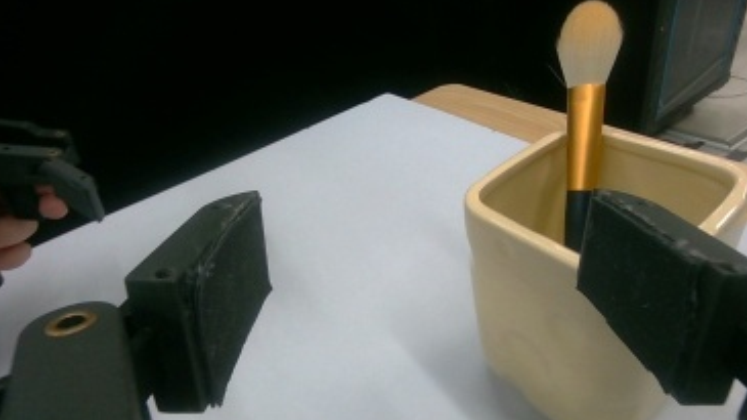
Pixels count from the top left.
1. Work out how long the gold shaft is. Use centimeters. Digits only.
4.6
2. The gold shaft — how wide is it in reality? Use centimeters. Digits only.
1.5
3. What is the distance between the camera and the gold shaft? Use centimeters. Digits only.
19.4
